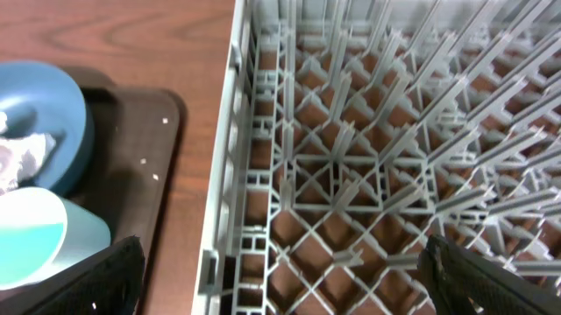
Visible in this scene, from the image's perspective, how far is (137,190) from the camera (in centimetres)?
31.9

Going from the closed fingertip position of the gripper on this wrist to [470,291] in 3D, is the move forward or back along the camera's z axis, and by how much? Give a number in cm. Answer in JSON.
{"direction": "back", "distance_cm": 2.4}

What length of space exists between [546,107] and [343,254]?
26.4 centimetres

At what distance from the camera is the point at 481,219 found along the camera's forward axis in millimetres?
284

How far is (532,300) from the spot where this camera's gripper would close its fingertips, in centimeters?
6.4

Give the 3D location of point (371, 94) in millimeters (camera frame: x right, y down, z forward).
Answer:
(115, -77, 350)

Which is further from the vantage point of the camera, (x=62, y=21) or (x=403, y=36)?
(x=62, y=21)

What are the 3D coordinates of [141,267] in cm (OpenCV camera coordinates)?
(-4.4, 3.6, 9.2)

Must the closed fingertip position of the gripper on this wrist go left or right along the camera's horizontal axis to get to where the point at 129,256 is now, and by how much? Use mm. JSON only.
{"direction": "left", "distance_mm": 44}

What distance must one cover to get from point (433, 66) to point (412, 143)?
0.093 meters

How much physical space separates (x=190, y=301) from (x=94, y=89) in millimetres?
280

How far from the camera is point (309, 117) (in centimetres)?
34.1

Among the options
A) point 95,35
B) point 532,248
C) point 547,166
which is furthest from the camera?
point 95,35

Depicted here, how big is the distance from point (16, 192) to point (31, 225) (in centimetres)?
4.8

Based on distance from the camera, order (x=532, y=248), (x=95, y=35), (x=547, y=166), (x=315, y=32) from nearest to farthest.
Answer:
(x=532, y=248) → (x=547, y=166) → (x=315, y=32) → (x=95, y=35)

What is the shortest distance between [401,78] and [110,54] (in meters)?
0.381

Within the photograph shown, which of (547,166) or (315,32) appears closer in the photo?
(547,166)

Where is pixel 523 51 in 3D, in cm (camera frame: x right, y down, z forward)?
(32.8, -14.0, 37.5)

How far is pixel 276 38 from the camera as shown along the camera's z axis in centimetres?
37.7

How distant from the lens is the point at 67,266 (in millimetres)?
235

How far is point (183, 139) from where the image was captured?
1.129 feet

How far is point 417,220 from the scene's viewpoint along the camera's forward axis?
0.949 ft

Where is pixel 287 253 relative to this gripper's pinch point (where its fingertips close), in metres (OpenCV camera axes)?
(0.010, 0.061, 0.184)

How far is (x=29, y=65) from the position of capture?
0.329 meters

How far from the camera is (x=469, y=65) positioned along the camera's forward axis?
12.83 inches

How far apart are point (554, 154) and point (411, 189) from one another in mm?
177

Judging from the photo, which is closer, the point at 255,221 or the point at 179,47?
the point at 255,221
